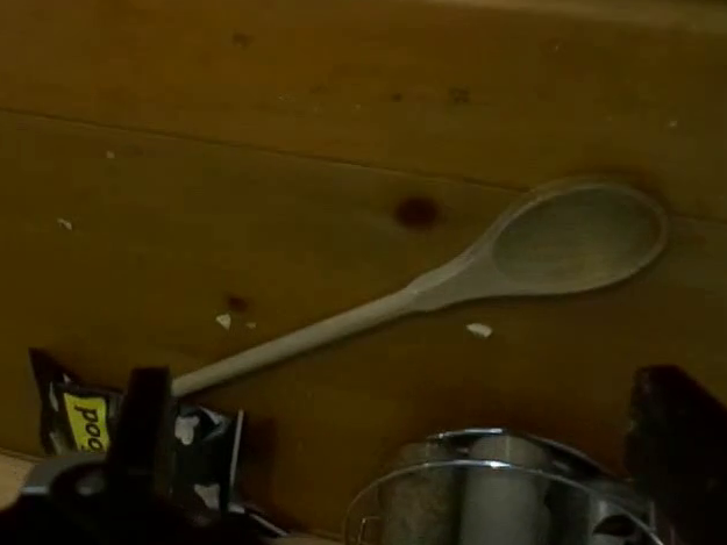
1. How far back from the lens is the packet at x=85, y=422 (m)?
0.510 m.
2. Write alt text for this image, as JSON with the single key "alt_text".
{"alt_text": "A wooden spoon on a brown wooden surface, with a dark packet at the lower left and a metal-rimmed holder at the bottom edge"}
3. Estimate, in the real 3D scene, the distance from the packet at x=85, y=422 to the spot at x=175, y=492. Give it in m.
0.074 m.
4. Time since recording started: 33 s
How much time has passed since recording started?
33 seconds
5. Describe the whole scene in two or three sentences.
A wooden spoon lies diagonally across a brown wooden surface scattered with a few small pale crumbs or flakes. At the lower left is a dark packet with a yellow label, partly hidden by a dark gripper finger. At the bottom, a round metal-rimmed holder with pale cylindrical things in it is partly cut off by the edge of the photo.
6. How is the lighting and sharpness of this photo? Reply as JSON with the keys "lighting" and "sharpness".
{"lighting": "dim", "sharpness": "slightly soft"}
